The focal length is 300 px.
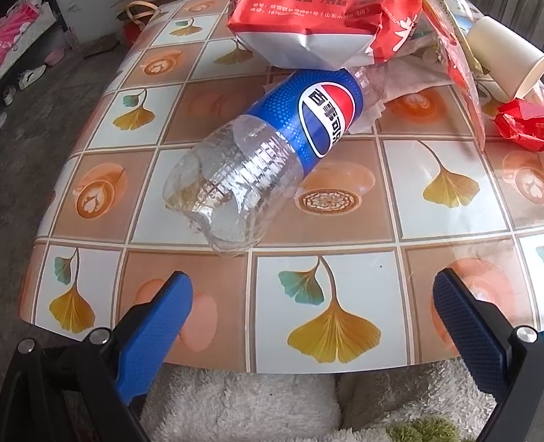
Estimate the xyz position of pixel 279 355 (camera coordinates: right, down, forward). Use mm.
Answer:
(2, 78, 162)

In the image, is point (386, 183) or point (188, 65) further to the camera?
point (188, 65)

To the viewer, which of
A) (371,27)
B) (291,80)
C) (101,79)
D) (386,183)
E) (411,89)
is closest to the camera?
(371,27)

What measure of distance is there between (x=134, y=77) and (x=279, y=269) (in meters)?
0.304

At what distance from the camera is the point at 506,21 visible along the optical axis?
873mm

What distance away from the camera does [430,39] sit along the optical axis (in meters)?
0.238

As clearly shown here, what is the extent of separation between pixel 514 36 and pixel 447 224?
0.231 metres

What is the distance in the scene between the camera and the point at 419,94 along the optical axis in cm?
25.3

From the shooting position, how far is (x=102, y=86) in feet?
4.110

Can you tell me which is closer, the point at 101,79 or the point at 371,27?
the point at 371,27

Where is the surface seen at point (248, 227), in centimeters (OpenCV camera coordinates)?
(-1.3, 0.4, 17.2)

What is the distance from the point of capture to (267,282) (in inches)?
7.24

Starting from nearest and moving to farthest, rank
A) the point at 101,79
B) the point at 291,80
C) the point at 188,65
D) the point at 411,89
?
the point at 291,80, the point at 411,89, the point at 188,65, the point at 101,79

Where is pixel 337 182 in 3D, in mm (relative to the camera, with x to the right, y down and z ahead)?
(47, -28, 213)

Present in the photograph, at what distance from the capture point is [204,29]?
36.5 cm

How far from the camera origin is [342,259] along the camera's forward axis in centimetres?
18.5

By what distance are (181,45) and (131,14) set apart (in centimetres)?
96.7

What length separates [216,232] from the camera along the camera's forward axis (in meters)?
0.164

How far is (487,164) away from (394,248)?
122mm

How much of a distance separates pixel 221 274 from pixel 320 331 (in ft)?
0.233

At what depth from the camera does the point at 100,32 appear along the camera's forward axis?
1637 mm

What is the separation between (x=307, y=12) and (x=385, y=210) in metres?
0.146

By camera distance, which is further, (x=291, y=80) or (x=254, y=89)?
(x=254, y=89)
